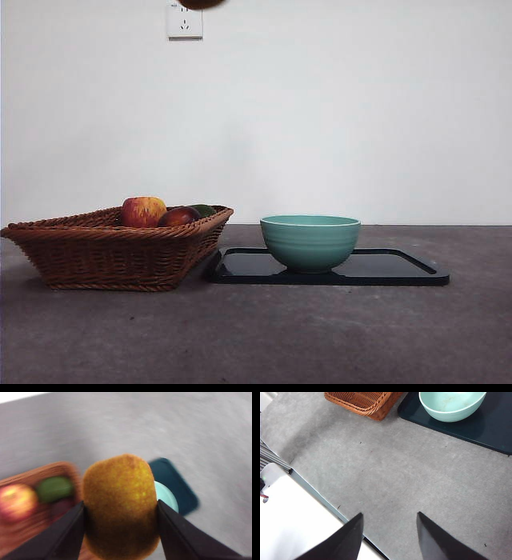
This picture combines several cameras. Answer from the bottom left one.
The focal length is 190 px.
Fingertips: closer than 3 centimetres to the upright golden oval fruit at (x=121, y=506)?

Yes

